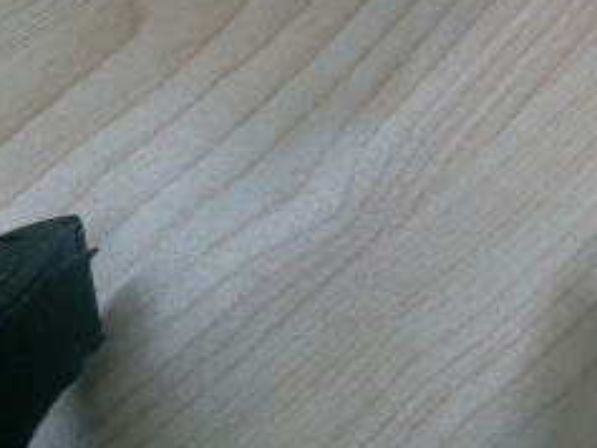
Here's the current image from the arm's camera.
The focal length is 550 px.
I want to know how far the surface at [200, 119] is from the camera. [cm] 11.5cm
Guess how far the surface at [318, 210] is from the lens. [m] 0.105m
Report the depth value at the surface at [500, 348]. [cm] 9.3cm
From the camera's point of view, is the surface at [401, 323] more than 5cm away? yes
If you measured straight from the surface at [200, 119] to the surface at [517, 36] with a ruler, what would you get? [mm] 72mm
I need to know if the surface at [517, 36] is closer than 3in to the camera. no
